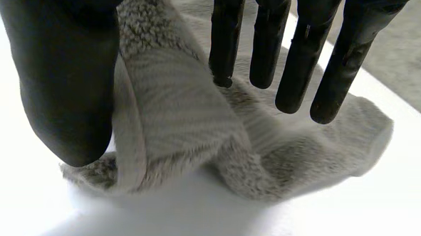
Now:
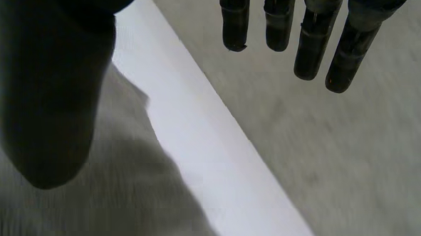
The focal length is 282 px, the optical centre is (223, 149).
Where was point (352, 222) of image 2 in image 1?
out of view
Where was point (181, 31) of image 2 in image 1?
out of view
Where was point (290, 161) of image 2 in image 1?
[388, 52]
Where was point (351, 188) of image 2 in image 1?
out of view
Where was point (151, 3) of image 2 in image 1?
out of view
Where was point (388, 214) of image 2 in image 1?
out of view
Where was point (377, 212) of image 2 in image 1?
out of view
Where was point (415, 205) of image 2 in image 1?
out of view
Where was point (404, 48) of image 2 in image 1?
out of view
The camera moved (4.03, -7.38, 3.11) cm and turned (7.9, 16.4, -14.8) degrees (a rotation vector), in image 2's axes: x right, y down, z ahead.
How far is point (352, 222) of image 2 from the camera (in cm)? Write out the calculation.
In image 1: out of view, so can't triangulate
Depth ≈ 60.9 cm
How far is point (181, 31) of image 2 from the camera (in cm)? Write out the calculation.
In image 1: out of view, so can't triangulate
Depth ≈ 79.4 cm
